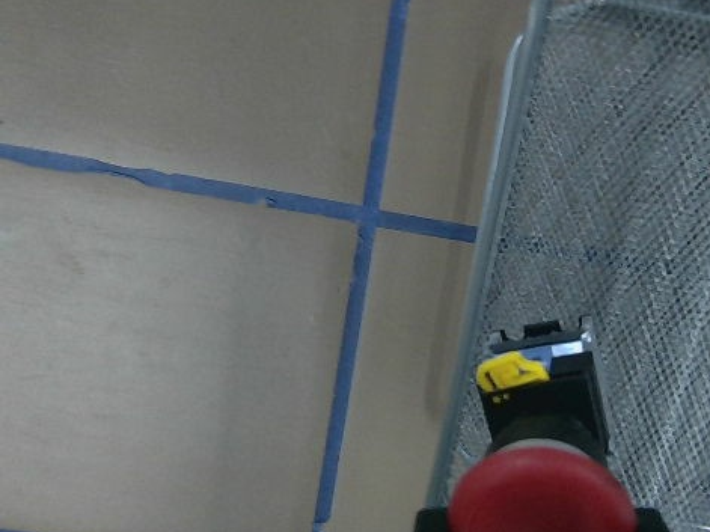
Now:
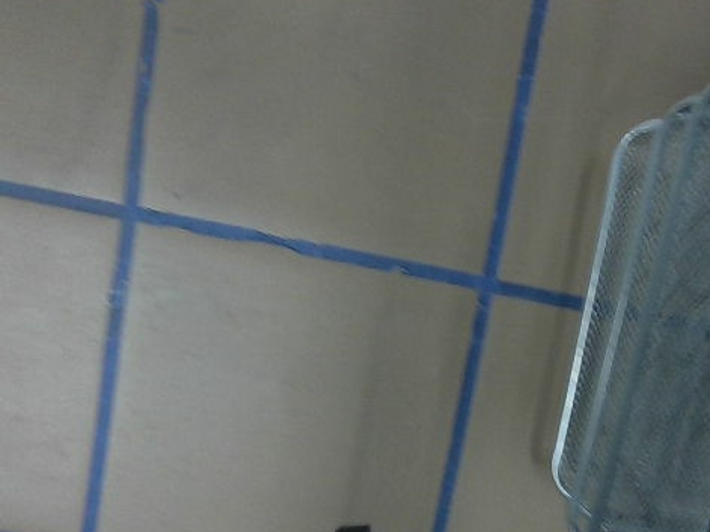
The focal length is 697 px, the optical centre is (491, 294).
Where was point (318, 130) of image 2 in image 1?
[159, 39]
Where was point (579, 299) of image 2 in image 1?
[474, 230]
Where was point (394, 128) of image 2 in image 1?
[248, 36]
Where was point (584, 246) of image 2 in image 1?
[475, 171]
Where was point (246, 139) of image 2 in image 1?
[75, 51]
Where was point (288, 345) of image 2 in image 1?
[142, 291]
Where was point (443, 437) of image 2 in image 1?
[326, 391]
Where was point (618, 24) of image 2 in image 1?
out of view
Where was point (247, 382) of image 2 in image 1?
[99, 333]
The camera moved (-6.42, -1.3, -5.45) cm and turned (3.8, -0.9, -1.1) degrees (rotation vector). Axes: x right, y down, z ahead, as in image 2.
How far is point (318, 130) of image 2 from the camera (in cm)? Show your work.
Match in image 1: (159, 39)
Lens distortion: small
Corrected for the turn = (159, 39) rotated by (-3.8, 0.9, 1.1) degrees = (184, 86)
Parallax in x = 184 - 318 = -134 px
Pixels from centre = 184 - 491 = -307 px
Depth = (focal length · move right - pixels from centre · move ahead) / parallax = (697 · (-6.42) - (-307) · (-5.45)) / (-134) = (-4474.74 - 1673.15) / (-134) = -6147.89 / (-134) = 45.9 cm
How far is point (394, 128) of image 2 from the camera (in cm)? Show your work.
Match in image 1: (248, 36)
Lens distortion: small
Corrected for the turn = (248, 36) rotated by (-3.8, 0.9, 1.1) degrees = (270, 84)
Parallax in x = 270 - 394 = -124 px
Pixels from centre = 270 - 491 = -221 px
Depth = (focal length · move right - pixels from centre · move ahead) / parallax = (697 · (-6.42) - (-221) · (-5.45)) / (-124) = (-4474.74 - 1204.45) / (-124) = -5679.19 / (-124) = 45.8 cm
